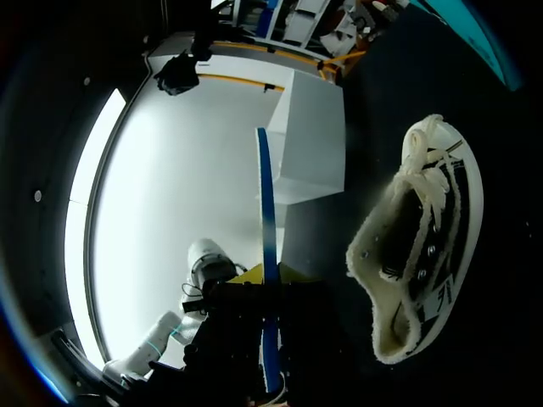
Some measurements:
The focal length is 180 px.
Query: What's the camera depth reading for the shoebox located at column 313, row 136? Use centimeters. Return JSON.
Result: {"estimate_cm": 34.6}
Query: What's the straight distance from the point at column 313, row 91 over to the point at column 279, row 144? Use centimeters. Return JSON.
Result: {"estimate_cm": 37.0}
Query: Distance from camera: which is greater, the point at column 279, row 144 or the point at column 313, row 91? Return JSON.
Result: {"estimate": "point at column 279, row 144"}
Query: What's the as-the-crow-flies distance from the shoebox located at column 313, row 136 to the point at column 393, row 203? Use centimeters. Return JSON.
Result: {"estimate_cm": 25.2}
